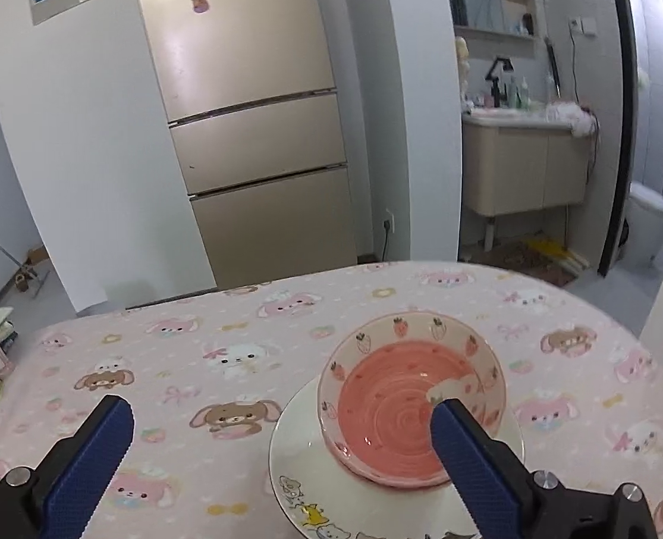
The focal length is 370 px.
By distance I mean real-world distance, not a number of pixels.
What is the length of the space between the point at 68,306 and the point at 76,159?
1.137 m

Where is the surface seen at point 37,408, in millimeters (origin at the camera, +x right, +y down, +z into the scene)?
(-393, 185, 347)

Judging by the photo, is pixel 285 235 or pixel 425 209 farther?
pixel 425 209

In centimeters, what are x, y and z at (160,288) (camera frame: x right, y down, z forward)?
(-89.5, 9.1, 177.4)

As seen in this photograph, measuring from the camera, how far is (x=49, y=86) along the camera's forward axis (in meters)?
1.118

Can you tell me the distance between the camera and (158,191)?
1529mm

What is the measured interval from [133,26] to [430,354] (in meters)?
1.655

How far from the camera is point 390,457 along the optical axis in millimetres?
231

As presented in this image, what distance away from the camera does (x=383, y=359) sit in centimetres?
27.1

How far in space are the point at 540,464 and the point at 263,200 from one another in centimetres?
105.2

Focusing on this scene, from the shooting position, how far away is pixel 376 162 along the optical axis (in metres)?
1.604

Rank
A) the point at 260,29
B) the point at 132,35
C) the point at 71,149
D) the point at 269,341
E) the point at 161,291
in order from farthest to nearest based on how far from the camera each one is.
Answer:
1. the point at 161,291
2. the point at 71,149
3. the point at 132,35
4. the point at 260,29
5. the point at 269,341

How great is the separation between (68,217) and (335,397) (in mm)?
1797

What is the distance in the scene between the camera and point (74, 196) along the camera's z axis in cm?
140.6

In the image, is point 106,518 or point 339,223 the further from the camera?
point 339,223

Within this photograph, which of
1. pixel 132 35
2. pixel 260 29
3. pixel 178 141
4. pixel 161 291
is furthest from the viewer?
pixel 161 291

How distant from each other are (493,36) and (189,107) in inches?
60.82

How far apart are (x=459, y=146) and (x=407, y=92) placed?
0.987 ft

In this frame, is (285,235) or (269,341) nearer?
(269,341)

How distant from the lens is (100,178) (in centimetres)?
140.9

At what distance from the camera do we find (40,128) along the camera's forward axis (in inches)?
47.04

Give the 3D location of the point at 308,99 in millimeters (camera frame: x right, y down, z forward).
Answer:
(-56, -519, 1026)

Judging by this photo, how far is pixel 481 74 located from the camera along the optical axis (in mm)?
1565
